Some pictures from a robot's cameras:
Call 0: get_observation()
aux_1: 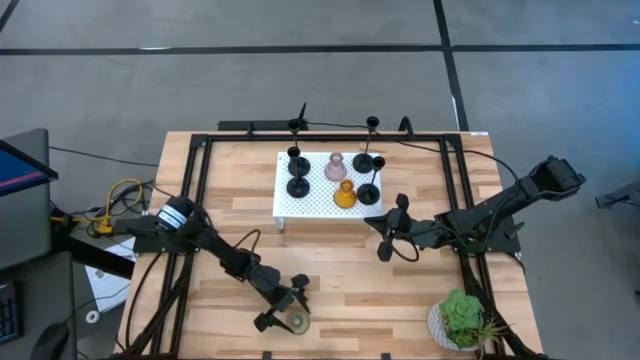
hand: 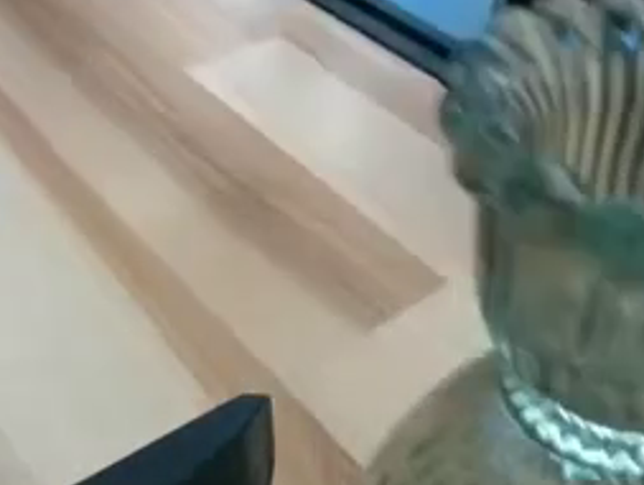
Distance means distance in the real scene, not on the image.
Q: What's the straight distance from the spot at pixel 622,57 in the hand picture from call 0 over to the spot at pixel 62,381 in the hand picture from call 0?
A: 13.0cm
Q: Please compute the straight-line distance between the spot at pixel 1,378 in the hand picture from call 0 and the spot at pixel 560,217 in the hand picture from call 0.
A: 13.9cm
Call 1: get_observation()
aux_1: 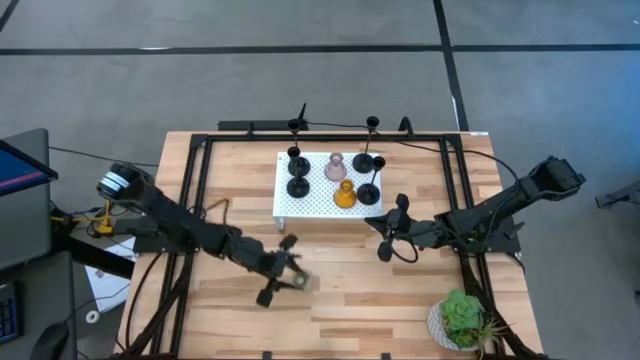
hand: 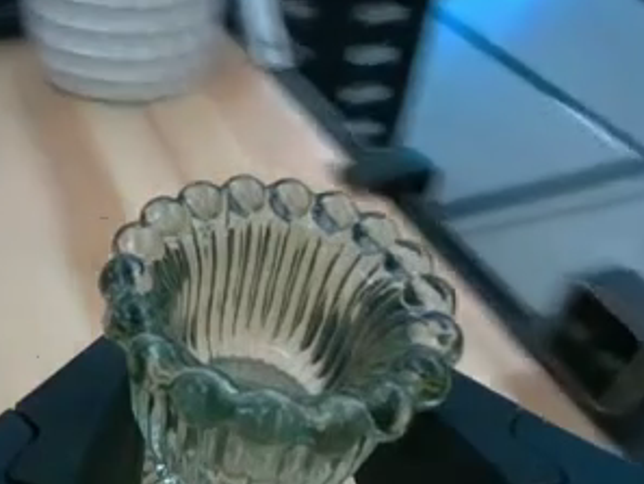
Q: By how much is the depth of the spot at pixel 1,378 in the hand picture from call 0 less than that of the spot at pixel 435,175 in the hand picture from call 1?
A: 28.8cm
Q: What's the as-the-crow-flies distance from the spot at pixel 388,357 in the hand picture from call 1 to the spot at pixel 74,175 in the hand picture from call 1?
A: 37.9cm
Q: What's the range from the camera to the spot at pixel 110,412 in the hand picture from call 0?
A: 16.2cm
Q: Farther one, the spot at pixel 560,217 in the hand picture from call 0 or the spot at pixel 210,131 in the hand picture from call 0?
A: The spot at pixel 210,131 in the hand picture from call 0
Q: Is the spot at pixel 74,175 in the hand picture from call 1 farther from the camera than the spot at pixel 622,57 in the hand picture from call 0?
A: Yes
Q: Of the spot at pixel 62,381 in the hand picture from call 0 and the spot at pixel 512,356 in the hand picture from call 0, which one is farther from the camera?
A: The spot at pixel 62,381 in the hand picture from call 0
